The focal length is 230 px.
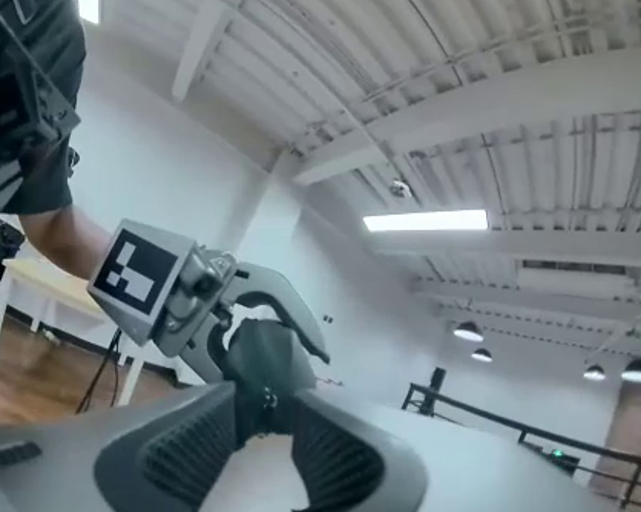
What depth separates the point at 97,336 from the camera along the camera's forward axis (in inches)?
64.91

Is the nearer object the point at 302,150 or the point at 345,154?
the point at 345,154

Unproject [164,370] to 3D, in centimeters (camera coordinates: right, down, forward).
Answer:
(-171.8, 133.0, 206.1)

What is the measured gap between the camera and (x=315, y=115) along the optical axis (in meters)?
2.15

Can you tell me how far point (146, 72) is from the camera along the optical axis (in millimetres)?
1668

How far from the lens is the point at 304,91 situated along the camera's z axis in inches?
74.66

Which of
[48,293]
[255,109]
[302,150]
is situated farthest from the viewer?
[302,150]

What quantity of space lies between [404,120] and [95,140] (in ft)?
9.19

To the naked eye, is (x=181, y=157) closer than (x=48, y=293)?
No

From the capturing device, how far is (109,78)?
1428mm

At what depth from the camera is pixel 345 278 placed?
3.74 meters

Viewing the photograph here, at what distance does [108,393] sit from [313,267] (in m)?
2.85

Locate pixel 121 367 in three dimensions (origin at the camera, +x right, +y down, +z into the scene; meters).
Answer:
(-2.136, 1.261, 1.786)

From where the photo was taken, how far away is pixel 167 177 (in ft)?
6.47

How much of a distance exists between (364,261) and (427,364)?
156.84 inches

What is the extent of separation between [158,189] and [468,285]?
525.6 cm

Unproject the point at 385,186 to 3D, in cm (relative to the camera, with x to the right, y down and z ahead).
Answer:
(81.6, -84.9, 285.3)

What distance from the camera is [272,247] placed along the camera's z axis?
2544 mm

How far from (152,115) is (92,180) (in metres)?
0.93

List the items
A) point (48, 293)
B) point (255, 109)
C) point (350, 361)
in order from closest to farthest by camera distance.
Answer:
point (48, 293), point (255, 109), point (350, 361)

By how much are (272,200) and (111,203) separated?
170.5 centimetres

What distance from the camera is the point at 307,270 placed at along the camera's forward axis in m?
3.24
